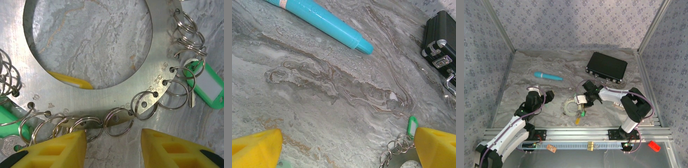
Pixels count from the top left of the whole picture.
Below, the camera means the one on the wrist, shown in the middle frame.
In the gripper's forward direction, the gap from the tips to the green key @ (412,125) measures 0.139 meters.
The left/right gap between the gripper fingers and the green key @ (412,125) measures 0.128 meters to the right.
